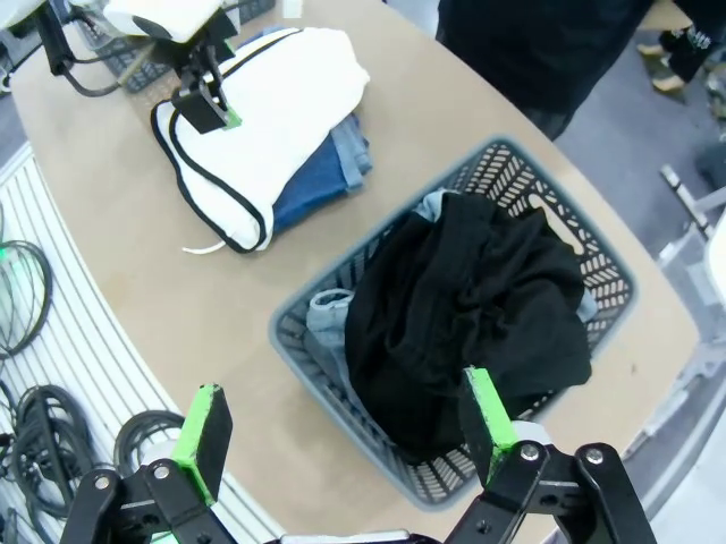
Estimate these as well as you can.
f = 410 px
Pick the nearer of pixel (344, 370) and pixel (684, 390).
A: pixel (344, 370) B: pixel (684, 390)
A
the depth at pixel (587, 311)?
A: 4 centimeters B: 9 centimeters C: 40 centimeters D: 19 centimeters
C
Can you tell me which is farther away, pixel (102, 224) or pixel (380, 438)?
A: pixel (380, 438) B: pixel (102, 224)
B
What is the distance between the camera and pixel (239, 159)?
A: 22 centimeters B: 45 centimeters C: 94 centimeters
B
